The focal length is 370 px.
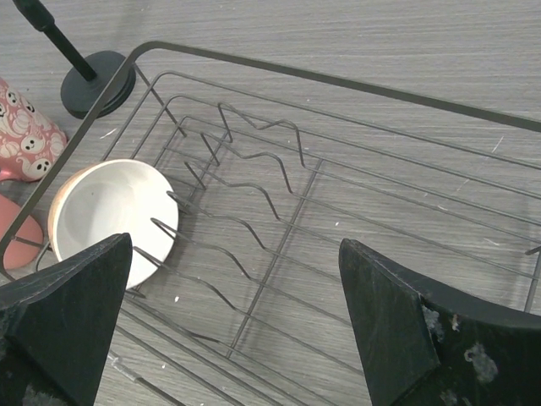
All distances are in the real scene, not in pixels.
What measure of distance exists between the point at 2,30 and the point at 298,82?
548mm

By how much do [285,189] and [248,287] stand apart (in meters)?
0.107

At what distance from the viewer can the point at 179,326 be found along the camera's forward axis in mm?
345

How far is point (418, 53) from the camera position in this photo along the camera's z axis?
42.4 cm

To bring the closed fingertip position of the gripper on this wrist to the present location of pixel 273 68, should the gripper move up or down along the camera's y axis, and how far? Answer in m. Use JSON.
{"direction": "up", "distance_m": 0.131}

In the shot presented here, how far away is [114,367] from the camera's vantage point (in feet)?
1.106

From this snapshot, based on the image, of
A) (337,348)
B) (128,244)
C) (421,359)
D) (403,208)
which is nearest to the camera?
(421,359)

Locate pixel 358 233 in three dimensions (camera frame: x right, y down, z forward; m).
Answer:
(0.083, 0.029, 0.355)

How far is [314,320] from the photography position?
1.081 ft

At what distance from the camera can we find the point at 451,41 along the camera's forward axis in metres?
0.423

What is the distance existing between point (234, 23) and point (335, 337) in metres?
0.416

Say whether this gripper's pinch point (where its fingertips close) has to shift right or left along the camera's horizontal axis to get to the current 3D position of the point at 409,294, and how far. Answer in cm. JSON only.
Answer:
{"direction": "right", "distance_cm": 5.0}

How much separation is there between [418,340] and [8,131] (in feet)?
1.446

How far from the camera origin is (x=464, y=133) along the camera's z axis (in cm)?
37.7

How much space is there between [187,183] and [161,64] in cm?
21.0

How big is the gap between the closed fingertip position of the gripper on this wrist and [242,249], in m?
0.220

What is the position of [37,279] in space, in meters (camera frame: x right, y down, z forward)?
(-0.061, 0.020, 0.090)

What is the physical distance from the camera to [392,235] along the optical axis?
34.8cm

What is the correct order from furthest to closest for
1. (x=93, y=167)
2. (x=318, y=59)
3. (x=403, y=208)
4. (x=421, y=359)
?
(x=318, y=59), (x=403, y=208), (x=93, y=167), (x=421, y=359)

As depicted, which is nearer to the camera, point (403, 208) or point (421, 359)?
point (421, 359)

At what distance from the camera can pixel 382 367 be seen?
0.354 feet

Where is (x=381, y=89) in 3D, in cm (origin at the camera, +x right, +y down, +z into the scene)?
(8.2, -8.4, 27.8)

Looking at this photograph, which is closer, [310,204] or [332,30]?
[310,204]

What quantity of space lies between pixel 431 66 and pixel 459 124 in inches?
3.13

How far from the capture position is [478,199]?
0.349 m

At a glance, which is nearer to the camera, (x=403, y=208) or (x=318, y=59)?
(x=403, y=208)

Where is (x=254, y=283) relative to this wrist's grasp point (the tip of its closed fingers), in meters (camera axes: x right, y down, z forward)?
(-0.001, 0.060, 0.202)
